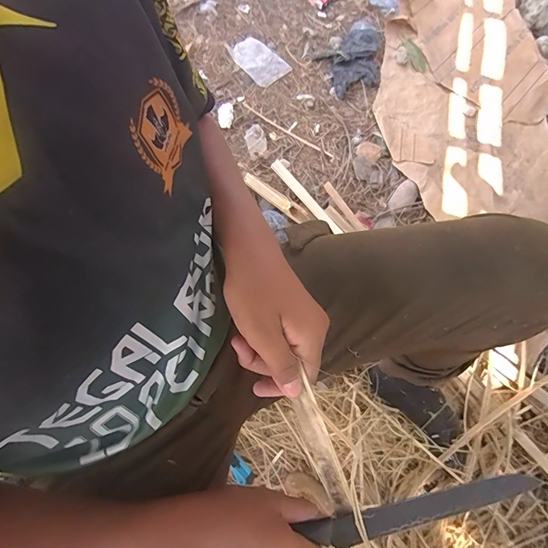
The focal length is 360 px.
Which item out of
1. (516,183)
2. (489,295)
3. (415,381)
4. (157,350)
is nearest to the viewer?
(157,350)

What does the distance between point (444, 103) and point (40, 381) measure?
1.202 m

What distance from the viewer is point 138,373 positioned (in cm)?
28.5

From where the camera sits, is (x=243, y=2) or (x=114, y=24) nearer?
(x=114, y=24)

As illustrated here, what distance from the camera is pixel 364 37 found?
110.4cm

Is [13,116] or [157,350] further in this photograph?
[157,350]

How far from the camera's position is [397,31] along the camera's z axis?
1126mm

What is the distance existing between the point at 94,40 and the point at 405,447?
0.733m

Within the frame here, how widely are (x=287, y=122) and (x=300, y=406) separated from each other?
855 millimetres

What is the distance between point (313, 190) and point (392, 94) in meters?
0.426

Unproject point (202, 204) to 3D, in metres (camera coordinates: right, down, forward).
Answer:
(-0.061, -0.059, 0.306)

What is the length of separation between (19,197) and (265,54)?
1059 mm

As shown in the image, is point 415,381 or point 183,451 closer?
point 183,451

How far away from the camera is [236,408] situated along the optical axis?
1.284 feet

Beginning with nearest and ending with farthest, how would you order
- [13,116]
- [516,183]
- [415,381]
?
[13,116]
[415,381]
[516,183]

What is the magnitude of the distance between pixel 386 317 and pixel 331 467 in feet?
0.493

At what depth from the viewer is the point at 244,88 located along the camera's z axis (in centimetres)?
99.0

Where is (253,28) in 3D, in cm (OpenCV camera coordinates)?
(-6.0, -71.6, 105.6)

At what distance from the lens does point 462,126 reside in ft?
3.441

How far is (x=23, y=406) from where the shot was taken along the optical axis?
8.63 inches

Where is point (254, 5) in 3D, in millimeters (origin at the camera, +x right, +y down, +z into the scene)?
(-58, -811, 1094)

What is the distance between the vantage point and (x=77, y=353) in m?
0.228

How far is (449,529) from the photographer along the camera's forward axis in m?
0.625
